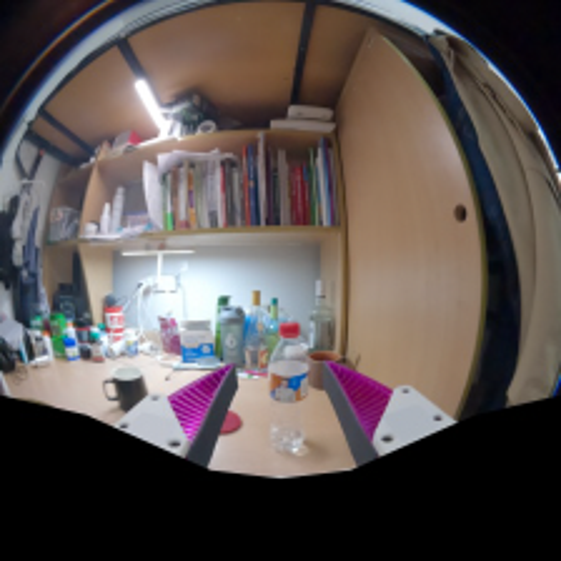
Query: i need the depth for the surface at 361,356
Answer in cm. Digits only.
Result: 55.7
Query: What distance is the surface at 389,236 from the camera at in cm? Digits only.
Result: 42.8
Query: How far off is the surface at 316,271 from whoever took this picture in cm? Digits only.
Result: 105.3
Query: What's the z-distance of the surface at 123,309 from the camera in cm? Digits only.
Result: 82.1
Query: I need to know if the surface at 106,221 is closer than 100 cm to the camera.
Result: Yep.
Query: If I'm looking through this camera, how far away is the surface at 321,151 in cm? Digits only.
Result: 66.5
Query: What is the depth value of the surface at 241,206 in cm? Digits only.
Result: 68.7
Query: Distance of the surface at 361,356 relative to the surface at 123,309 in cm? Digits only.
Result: 100.3
